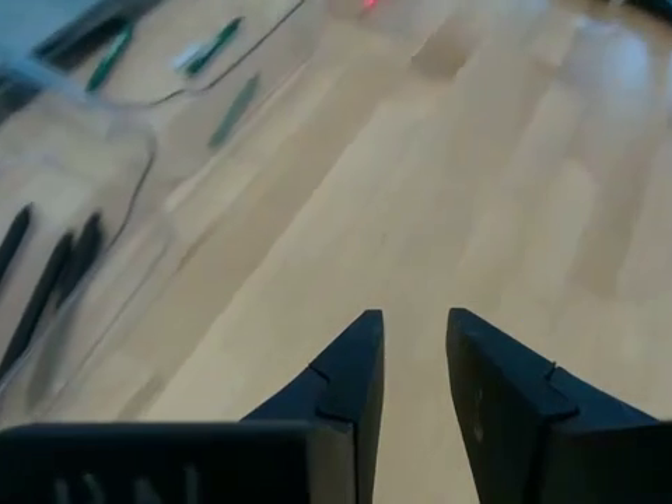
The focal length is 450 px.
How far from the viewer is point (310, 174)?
409 millimetres

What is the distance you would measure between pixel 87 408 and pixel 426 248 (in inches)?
11.04

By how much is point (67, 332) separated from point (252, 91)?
0.257 m

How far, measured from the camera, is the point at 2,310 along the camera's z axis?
33.3cm

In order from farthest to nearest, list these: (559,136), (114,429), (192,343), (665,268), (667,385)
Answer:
(559,136) → (665,268) → (667,385) → (192,343) → (114,429)

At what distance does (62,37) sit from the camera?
41.6 cm

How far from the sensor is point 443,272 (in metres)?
0.387

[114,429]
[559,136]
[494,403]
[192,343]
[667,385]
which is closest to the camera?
[114,429]

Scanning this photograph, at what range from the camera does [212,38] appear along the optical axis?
453 millimetres

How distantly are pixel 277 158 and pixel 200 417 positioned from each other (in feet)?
0.728

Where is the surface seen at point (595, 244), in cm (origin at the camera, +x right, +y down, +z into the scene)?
(25.1, -0.7, 41.8)

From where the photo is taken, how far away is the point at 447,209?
0.413m

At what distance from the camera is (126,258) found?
35.9 cm

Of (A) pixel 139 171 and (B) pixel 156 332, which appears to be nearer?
(B) pixel 156 332

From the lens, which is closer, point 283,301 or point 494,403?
point 494,403

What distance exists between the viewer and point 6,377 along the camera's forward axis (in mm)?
317

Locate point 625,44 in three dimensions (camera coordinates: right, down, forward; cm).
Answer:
(36.4, -26.2, 54.2)

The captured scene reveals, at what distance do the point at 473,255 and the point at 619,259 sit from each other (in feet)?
0.496

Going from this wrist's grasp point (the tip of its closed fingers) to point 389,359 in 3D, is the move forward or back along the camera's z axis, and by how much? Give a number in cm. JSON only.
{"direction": "forward", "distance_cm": 24.4}

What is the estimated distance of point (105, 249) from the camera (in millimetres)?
359

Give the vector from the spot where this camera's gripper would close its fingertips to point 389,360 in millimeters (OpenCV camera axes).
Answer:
(24, 65, 243)

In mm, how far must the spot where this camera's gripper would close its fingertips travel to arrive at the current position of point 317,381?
44

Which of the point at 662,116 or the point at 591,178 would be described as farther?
the point at 662,116

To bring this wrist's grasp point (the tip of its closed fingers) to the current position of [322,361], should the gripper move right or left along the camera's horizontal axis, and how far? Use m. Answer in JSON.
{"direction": "left", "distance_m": 0.021}

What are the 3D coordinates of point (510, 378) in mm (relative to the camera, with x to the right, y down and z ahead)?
(27, 19, 67)

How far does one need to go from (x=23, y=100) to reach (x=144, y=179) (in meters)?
0.124

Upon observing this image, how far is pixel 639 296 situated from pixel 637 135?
0.199 meters
